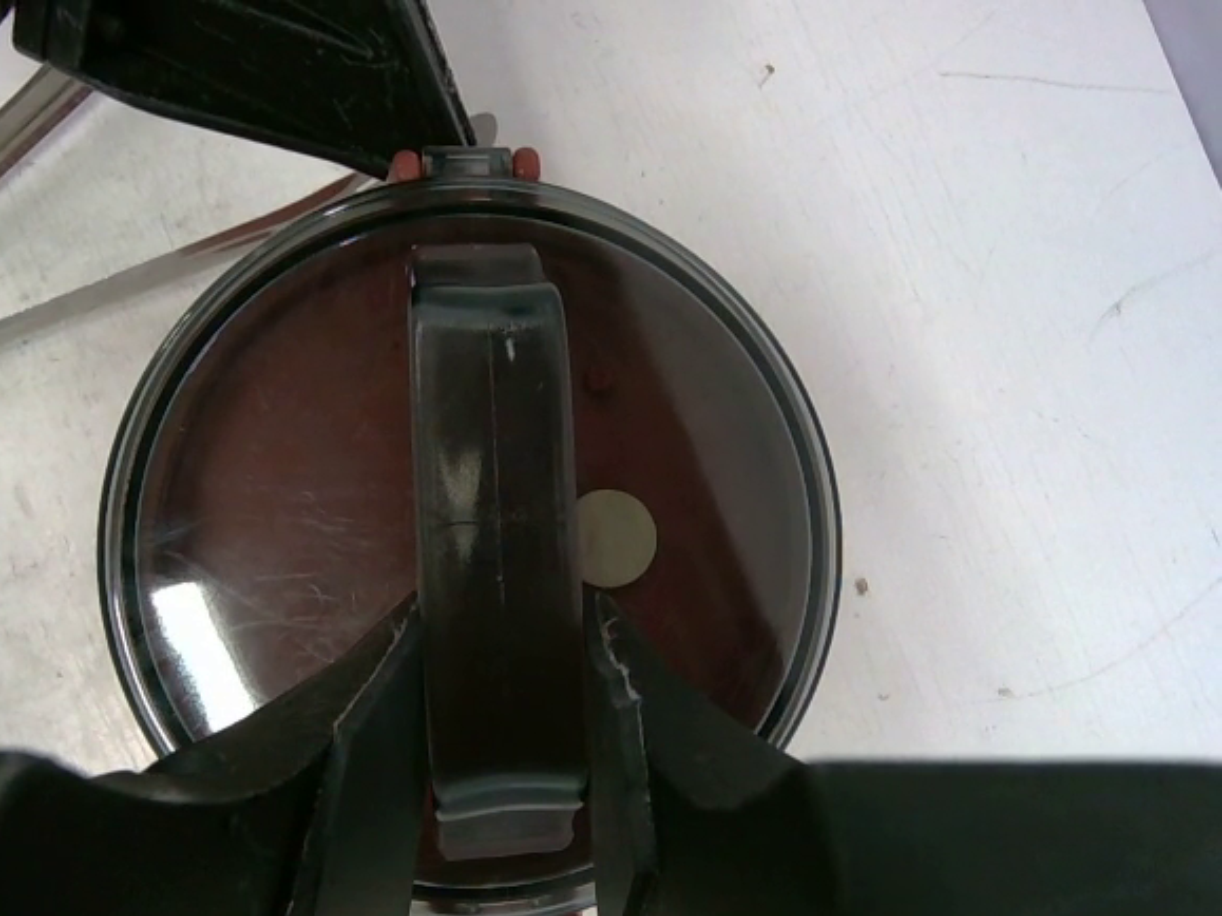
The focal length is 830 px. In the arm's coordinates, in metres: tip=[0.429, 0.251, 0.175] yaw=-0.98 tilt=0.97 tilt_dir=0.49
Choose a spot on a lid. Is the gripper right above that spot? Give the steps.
Lid: pixel (258, 526)
Where the gripper would land: (512, 610)
Gap right in the picture ~ -0.046 m
Gap up in the picture ~ 0.015 m
Picture right, in the arm's axes = (cos(yaw), sin(yaw)) = (cos(-0.98), sin(-0.98)) = (0.557, -0.830)
Picture up, in the arm's axes = (-sin(yaw), cos(yaw)) = (0.830, 0.557)
Move = gap right * picture right + gap up * picture up = -0.046 * (0.557, -0.830) + 0.015 * (0.830, 0.557) = (-0.013, 0.047) m
Goal = tip + move = (0.429, 0.251) + (-0.013, 0.047) = (0.416, 0.298) m
Length of the move = sqrt((-0.013)**2 + 0.047**2) = 0.049 m
Lined up (within 0.02 m)? 0.049 >= 0.02, so no
